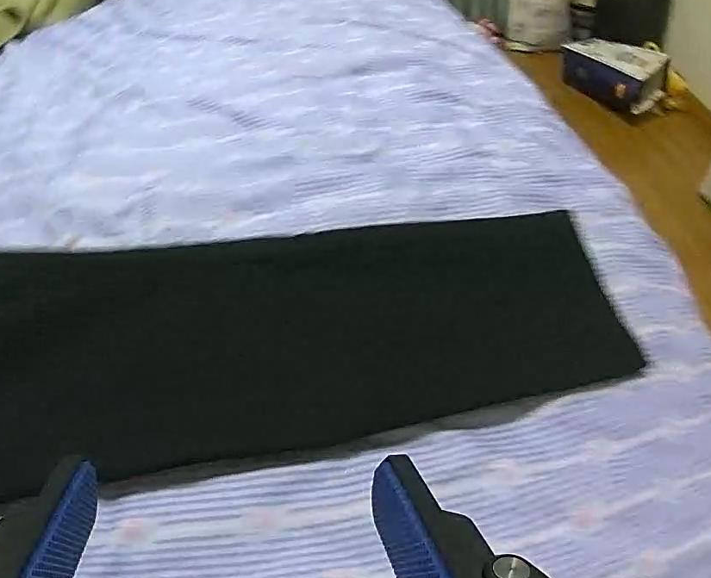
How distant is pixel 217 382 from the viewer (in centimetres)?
37.9

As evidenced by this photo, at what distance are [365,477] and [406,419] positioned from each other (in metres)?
0.053

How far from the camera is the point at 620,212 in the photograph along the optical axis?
57.0cm

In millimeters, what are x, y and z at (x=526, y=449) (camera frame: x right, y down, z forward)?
(130, 114, 366)

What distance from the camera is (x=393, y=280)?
459mm

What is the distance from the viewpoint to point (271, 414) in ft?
1.202

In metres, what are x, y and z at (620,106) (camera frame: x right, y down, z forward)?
(1.028, -0.677, 1.745)

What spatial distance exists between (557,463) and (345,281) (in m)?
0.229

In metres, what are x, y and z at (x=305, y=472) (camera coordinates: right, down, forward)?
(-0.030, 0.122, 0.340)

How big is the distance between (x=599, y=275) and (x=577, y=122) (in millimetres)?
1478

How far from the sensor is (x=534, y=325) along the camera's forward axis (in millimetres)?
440

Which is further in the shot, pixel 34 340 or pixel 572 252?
pixel 572 252

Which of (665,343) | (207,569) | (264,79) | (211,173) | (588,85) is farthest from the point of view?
(588,85)

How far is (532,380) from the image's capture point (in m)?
0.405

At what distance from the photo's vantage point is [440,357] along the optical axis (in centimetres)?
41.0

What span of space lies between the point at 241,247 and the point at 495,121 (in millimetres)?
401

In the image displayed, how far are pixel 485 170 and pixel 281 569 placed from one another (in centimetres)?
46.5

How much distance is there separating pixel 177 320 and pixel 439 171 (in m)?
0.327

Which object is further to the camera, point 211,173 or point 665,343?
point 211,173

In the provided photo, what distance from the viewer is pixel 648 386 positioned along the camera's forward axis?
0.415 metres

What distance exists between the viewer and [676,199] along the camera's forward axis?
1.481m

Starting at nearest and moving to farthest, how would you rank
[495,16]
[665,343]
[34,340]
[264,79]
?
[34,340] → [665,343] → [264,79] → [495,16]
